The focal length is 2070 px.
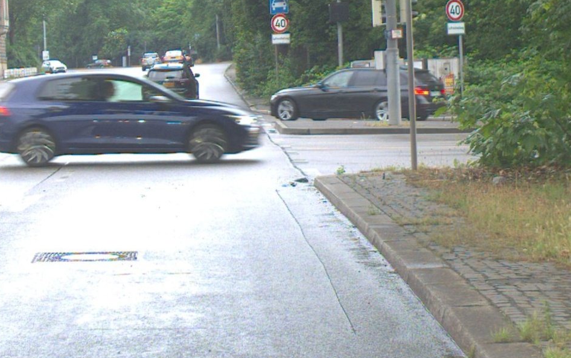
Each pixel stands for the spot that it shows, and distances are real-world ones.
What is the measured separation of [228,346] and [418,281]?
3.16 meters

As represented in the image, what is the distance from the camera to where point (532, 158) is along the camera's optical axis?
959 inches

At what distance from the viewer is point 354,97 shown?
169ft

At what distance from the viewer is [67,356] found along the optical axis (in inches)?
427

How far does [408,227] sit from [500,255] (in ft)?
9.57

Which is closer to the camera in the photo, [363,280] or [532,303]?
[532,303]

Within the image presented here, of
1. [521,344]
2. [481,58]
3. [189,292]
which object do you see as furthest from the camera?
[481,58]

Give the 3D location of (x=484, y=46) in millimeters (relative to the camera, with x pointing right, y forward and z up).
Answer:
(5954, 62039, 3929)

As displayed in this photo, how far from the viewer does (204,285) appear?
1427cm

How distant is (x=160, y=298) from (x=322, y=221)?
6.32 meters

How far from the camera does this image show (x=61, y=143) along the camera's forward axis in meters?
31.6

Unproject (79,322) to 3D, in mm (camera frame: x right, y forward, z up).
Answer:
(-1211, 12149, -835)

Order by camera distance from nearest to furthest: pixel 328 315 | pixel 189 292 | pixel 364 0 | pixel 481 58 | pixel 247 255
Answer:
pixel 328 315, pixel 189 292, pixel 247 255, pixel 481 58, pixel 364 0

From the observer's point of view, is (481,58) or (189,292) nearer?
(189,292)

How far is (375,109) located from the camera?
168 feet

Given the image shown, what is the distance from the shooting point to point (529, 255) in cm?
1435

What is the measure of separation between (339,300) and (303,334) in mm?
1609

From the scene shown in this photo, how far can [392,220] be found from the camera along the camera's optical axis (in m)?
18.3

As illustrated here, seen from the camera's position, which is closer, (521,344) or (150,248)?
(521,344)

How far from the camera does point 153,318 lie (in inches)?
495

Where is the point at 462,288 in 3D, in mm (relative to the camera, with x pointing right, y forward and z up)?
(1091, 12906, -672)

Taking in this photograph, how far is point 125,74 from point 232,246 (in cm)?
1487

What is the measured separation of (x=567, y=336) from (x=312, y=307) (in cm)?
296
